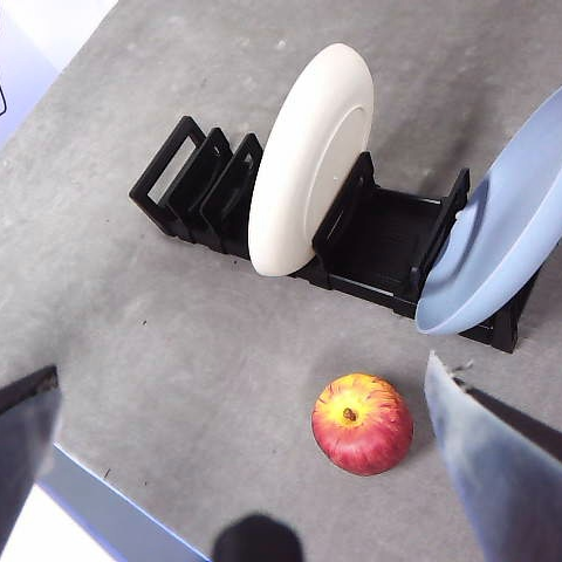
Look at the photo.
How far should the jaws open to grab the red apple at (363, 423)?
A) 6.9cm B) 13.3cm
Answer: A)
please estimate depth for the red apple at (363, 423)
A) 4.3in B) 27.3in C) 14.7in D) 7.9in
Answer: C)
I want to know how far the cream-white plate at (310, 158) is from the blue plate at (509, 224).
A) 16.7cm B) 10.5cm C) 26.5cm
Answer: A)
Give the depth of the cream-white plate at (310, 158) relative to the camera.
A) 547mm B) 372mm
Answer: B)
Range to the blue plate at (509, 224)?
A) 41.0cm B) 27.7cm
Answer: A)
